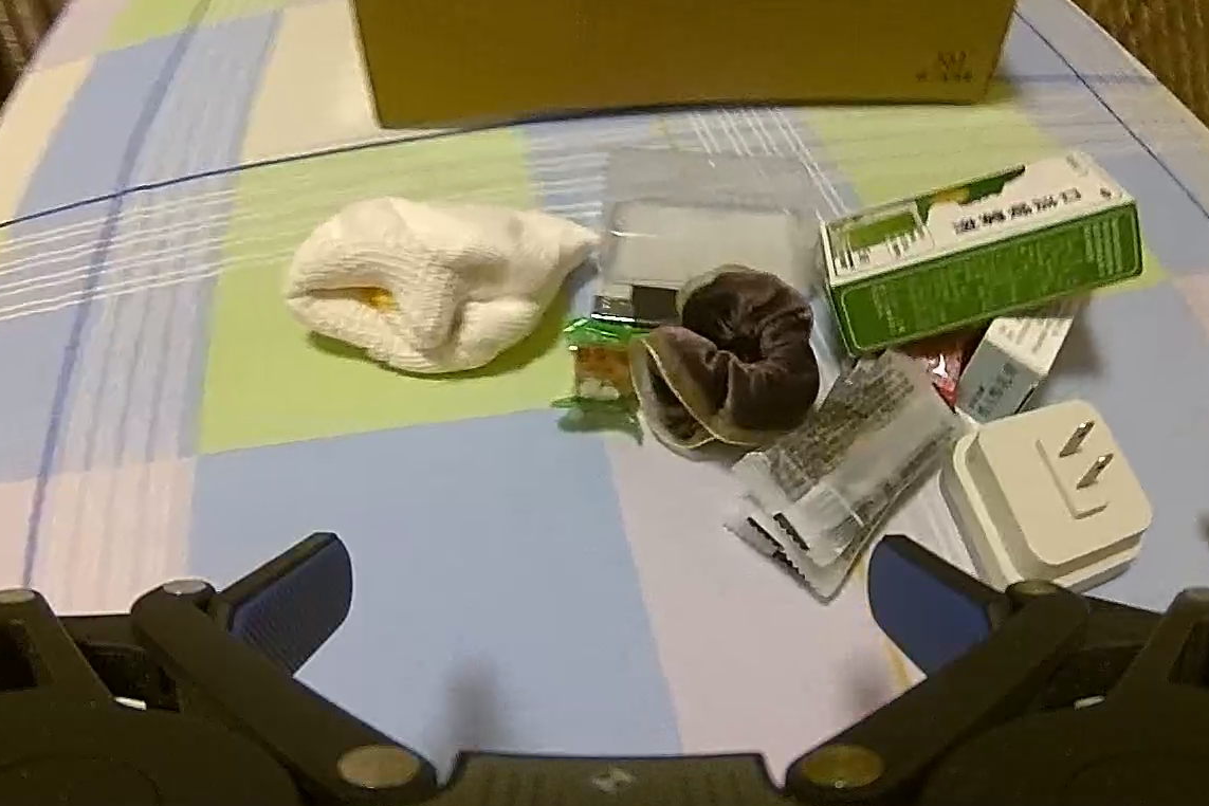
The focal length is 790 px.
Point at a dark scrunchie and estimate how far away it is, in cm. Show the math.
Location: (729, 372)
Opposite edges: (634, 360), (814, 354)
Apparent size = √((814 − 634)² + (360 − 354)²) = 180 px
Physical size ≈ 5.9 cm
Depth = focal length × physical size ÷ apparent size = 790 × 5.9 ÷ 180 = 25.9 cm
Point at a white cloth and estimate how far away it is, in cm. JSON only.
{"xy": [429, 287], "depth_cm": 25.1}
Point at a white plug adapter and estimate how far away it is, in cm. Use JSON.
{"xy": [1046, 501], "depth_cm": 21.8}
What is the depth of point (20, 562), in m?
0.222
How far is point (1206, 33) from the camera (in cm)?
68.8
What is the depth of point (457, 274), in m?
0.255
